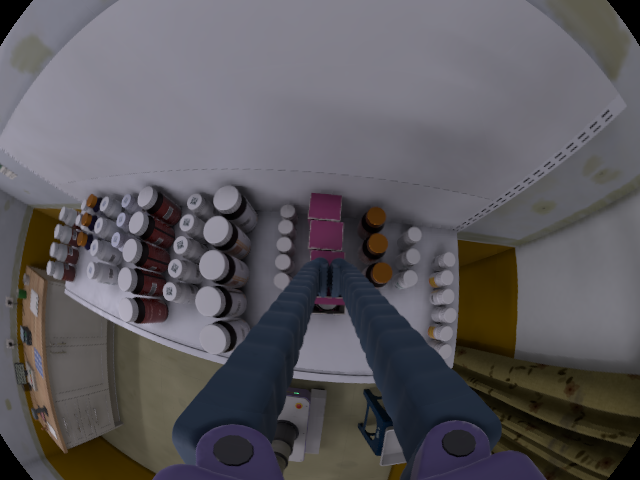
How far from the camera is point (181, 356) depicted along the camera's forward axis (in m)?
1.416

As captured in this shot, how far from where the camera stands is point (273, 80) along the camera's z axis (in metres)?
0.166

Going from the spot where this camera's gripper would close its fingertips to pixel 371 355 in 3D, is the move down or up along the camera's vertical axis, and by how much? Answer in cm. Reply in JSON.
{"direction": "down", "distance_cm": 1.8}

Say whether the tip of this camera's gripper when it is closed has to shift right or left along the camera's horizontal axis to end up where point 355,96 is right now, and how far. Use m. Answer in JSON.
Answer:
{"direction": "right", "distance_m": 0.021}

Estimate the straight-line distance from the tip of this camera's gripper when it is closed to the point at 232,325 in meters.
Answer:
0.187

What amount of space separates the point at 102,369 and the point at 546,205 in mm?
2955

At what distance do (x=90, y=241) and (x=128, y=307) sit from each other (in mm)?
295

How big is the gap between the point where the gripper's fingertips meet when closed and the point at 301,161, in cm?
16.0

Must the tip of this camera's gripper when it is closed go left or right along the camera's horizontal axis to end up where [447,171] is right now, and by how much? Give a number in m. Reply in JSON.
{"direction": "right", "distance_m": 0.163}

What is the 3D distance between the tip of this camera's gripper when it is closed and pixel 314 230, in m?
0.089

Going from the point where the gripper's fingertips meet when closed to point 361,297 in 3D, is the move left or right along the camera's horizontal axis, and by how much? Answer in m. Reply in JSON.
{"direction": "right", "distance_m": 0.019}

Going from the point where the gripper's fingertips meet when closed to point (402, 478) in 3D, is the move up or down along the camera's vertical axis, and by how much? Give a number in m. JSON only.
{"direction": "down", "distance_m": 0.024}

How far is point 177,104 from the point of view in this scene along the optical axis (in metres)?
0.185

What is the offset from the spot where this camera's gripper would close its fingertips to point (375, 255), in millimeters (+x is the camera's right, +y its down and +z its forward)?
(84, -22, 84)

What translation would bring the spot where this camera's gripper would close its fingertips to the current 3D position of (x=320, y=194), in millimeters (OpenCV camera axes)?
(-11, -125, 76)

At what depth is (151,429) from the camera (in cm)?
116.8

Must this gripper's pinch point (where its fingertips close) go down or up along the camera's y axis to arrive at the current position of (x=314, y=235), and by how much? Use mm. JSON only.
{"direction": "up", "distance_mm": 56}

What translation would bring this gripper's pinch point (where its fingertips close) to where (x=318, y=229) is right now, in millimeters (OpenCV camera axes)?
(-15, -65, 59)

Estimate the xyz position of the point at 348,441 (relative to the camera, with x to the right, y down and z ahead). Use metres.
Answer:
(0.219, 1.551, 1.237)

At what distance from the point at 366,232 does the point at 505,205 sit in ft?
1.146
